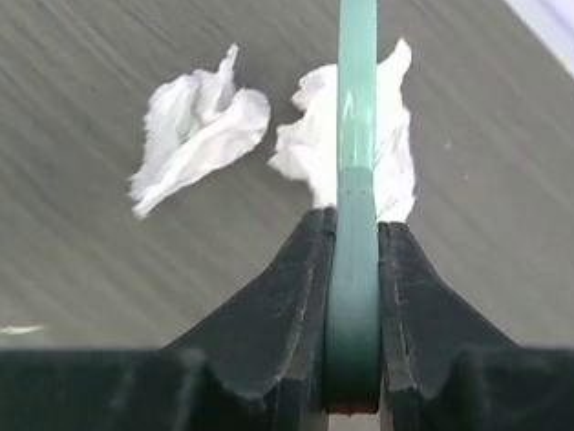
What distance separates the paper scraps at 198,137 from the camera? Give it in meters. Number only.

0.343

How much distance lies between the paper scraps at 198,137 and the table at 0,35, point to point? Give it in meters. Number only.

0.101

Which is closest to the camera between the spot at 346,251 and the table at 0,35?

spot at 346,251

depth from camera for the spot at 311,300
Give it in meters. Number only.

0.099

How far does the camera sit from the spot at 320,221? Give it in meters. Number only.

0.139

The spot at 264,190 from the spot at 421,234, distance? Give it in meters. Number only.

0.092

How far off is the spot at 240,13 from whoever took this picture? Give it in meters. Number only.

0.376

